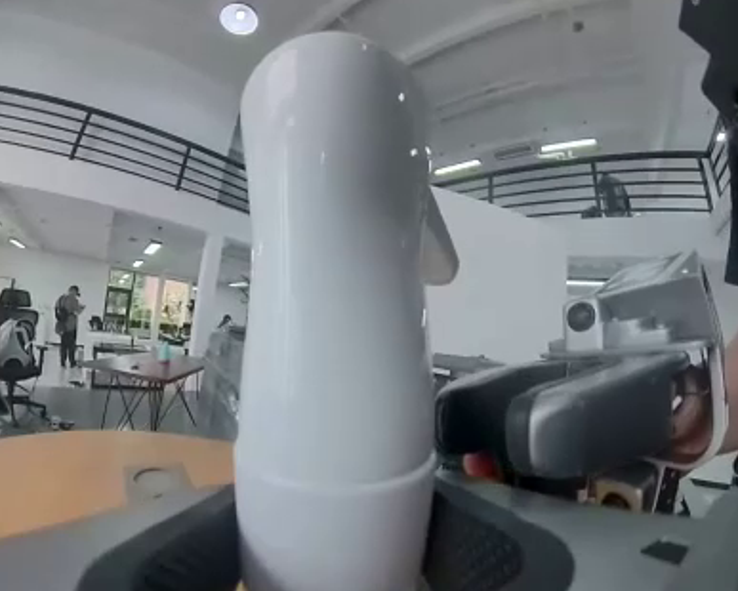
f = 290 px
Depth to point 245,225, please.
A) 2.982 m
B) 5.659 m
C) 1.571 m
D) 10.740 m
B
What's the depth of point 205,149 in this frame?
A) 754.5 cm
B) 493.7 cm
B
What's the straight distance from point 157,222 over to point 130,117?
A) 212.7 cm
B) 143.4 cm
A
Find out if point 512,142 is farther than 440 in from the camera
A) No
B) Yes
A
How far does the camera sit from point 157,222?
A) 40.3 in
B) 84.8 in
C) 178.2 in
C
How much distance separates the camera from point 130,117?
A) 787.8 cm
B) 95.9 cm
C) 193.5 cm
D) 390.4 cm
D
